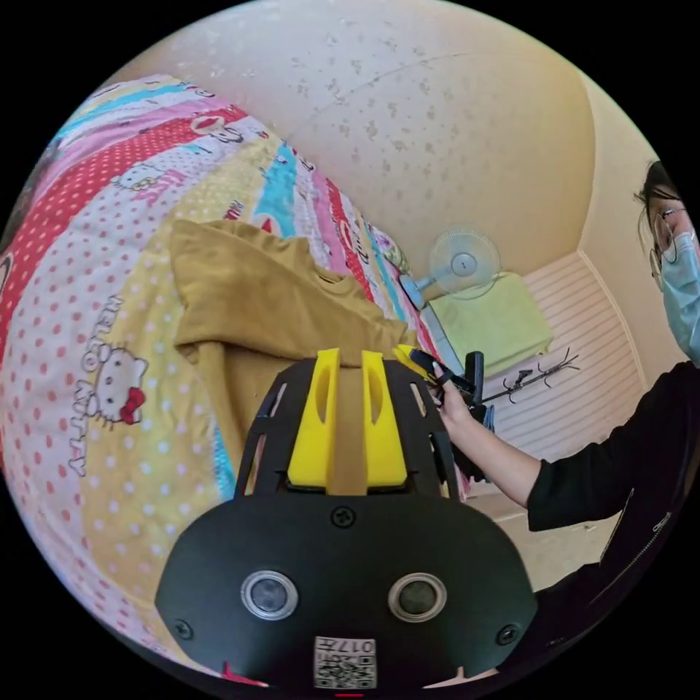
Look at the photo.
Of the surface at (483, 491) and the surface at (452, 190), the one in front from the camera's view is the surface at (452, 190).
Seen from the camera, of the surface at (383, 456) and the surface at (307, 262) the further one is the surface at (307, 262).
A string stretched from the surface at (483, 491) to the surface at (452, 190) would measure 260 centimetres.
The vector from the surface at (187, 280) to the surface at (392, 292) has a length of 79 centimetres.
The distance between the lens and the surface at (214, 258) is 16 centimetres.
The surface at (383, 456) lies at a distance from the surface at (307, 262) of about 31 centimetres.
